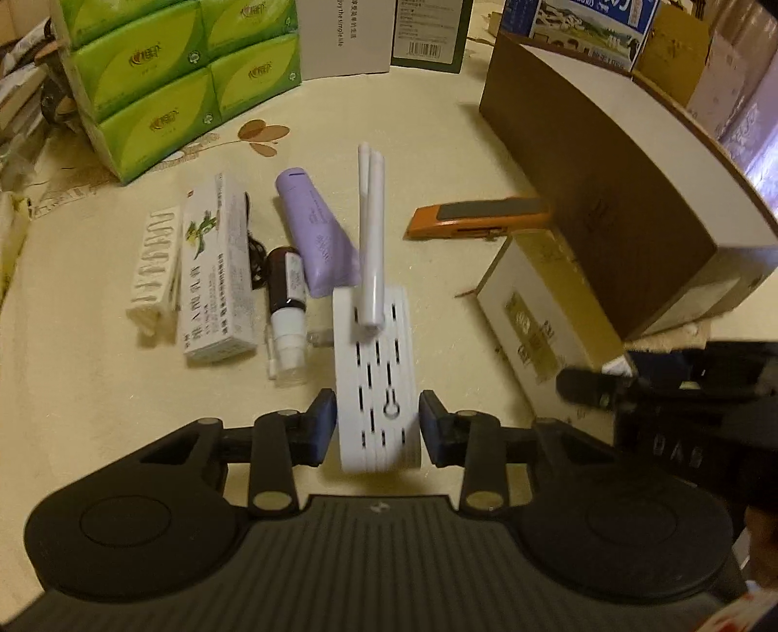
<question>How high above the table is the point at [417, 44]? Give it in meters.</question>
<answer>Its height is 0.043 m.</answer>
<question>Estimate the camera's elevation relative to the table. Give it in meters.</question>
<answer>It's 0.201 m up.</answer>
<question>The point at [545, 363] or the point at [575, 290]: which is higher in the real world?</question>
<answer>It's the point at [575, 290].</answer>
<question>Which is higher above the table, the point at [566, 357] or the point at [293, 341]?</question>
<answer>The point at [566, 357] is higher.</answer>
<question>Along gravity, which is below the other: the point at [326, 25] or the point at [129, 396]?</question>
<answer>The point at [129, 396] is lower.</answer>
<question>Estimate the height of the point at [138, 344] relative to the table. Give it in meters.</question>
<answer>It's 0.000 m up.</answer>
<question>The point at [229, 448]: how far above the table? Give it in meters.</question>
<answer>Its height is 0.103 m.</answer>
